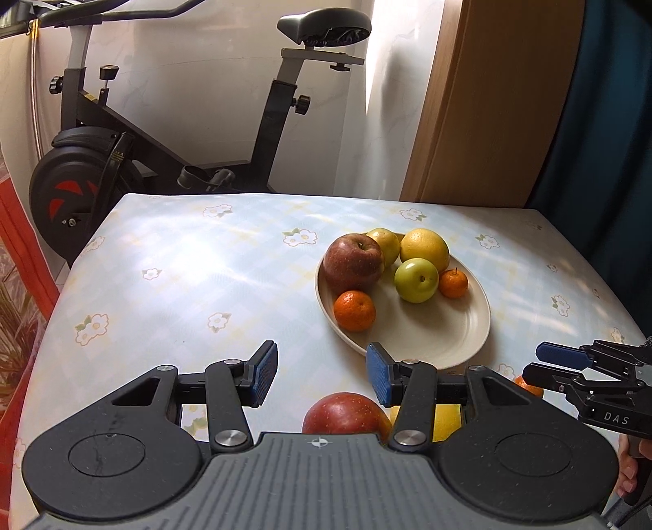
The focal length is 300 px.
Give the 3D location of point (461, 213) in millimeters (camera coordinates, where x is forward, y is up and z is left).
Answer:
(506, 114, -255)

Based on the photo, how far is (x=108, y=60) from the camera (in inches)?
24.67

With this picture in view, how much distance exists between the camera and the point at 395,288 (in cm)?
33.9

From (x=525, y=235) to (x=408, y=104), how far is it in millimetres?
352

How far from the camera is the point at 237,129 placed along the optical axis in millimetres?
932

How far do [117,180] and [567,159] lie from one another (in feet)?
3.68

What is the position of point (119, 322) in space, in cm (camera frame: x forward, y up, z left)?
(26.4, -4.8, 20.9)

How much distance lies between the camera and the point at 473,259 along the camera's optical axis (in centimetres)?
40.5

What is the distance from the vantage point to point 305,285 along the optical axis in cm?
33.5

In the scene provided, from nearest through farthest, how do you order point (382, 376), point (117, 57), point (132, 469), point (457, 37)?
point (132, 469), point (382, 376), point (457, 37), point (117, 57)

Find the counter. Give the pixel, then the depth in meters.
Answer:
(183,277), 0.321 meters

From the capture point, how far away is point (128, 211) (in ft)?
1.34

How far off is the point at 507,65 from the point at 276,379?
1.941 feet

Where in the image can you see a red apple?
[346,416]

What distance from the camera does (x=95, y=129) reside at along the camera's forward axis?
1.859 ft

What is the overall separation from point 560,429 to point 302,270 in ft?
1.03

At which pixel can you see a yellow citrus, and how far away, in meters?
(446,420), 0.185 meters

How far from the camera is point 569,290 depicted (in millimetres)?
382

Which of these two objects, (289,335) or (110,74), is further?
(110,74)

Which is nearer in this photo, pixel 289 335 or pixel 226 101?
pixel 289 335
